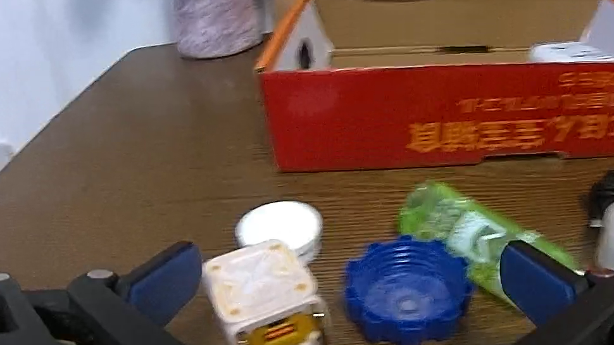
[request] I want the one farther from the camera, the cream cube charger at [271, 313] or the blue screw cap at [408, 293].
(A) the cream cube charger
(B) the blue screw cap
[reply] (B)
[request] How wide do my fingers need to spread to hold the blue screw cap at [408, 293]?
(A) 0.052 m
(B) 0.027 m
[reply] (A)
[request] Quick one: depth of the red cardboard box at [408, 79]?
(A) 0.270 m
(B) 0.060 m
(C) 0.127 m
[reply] (A)
